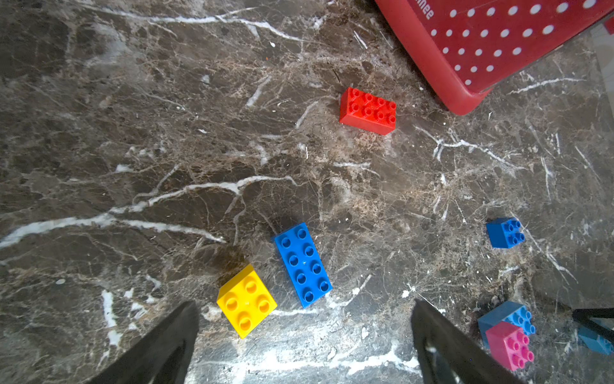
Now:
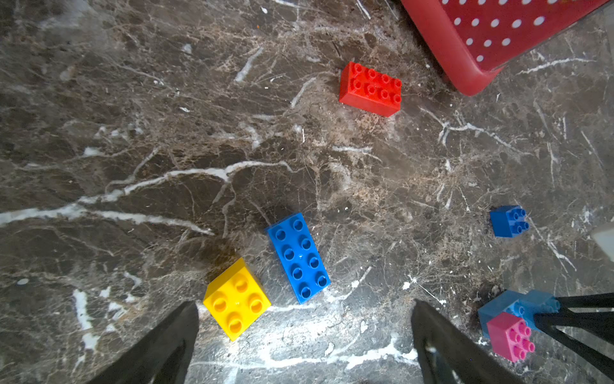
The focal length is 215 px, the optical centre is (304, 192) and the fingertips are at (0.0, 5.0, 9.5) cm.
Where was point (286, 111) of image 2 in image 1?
[291, 131]
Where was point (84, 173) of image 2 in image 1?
[116, 187]
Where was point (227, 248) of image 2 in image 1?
[237, 255]
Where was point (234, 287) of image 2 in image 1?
[245, 288]
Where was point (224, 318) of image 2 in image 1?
[235, 316]
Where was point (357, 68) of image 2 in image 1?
[354, 93]
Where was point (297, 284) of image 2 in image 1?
[301, 288]
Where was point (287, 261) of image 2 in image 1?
[292, 267]
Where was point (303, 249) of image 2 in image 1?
[306, 256]
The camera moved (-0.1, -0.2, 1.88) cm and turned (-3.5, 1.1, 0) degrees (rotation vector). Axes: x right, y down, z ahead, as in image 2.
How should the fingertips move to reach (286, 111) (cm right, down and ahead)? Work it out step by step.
Same point in image 1: (291, 131)
Lens distortion: small
With the camera's turn undone = (291, 131) rotated by (3.5, -1.1, 0) degrees = (287, 116)
Shift in y = 116 - 111 = 5 px, too small to triangulate
Depth by eye ≈ 20.6 cm
Right of the camera ≈ -1.8 cm
Down from the camera ≈ -7.3 cm
Offset = (right, down, depth) - fingertips = (-1.8, -7.3, 20.6) - (0.0, 5.0, 9.5) = (-1.8, -12.3, 11.1) cm
Between the fingers? no
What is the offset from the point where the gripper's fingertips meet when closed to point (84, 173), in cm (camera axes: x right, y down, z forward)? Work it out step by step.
Same point in image 1: (116, 187)
Lens distortion: small
With the camera's turn undone = (116, 187) rotated by (3.5, -1.1, 0) degrees = (108, 174)
Shift in x = 108 - 84 = 24 px
Pixels from centre = 108 - 304 = -196 px
Depth = (focal length × move right - pixels from centre × move ahead) / shift = (215 × (-0.1) - (-196) × 1.88) / 24 = (-21.5 - (-368.48)) / 24 = 346.98 / 24 = 14.5 cm
Right of the camera = (x - centre x) × depth / focal length = (84 - 304) × 14.5 / 215 = -14.8 cm
Down from the camera = (y - centre y) × depth / focal length = (173 - 192) × 14.5 / 215 = -1.3 cm
Offset = (right, down, depth) - fingertips = (-14.8, -1.3, 14.5) - (0.0, 5.0, 9.5) = (-14.8, -6.3, 5.0) cm
Between the fingers? no
